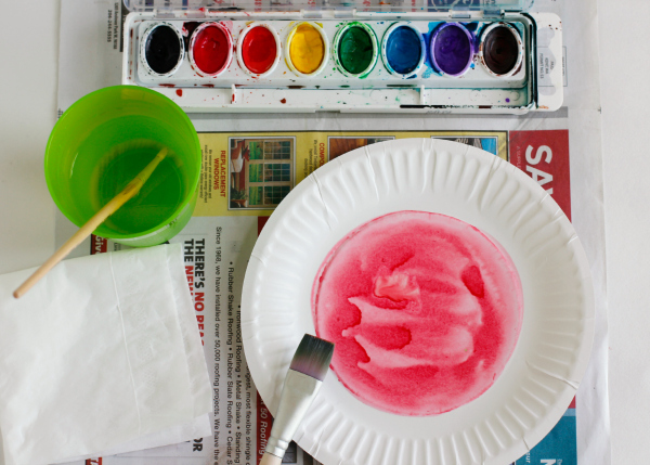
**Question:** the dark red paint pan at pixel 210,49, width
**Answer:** Roughly 0.8 in.

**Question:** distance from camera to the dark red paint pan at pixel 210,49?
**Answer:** Roughly 11.7 in.

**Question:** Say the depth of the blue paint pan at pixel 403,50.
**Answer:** Roughly 11.7 in.

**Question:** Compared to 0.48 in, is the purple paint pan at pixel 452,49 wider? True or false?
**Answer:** True.

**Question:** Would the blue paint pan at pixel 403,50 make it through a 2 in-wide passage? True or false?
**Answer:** True.

